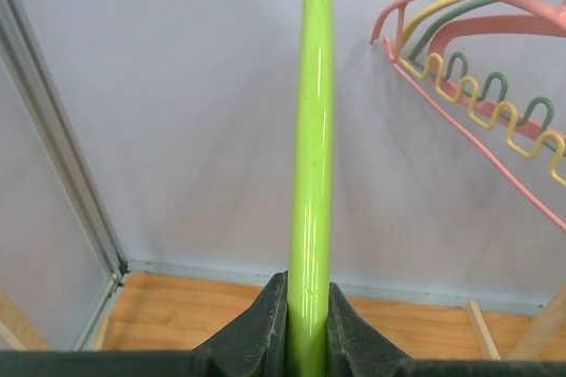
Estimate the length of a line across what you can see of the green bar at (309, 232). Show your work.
Physical span ~ 1.1 cm
Endpoints: (291, 232), (329, 234)
Span in pixels = sqrt((329 - 291)**2 + (234 - 232)**2) = 38 px
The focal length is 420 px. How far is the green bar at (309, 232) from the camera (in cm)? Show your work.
Depth = focal length * physical span / span in pixels = 420 * 1.1 / 38 = 12.2 cm
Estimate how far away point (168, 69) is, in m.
0.493
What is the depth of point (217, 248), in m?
0.718
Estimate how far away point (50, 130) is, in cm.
54.0
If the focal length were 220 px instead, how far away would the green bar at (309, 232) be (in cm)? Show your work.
Depth = focal length * physical span / span in pixels = 220 * 1.1 / 38 = 6.4 cm
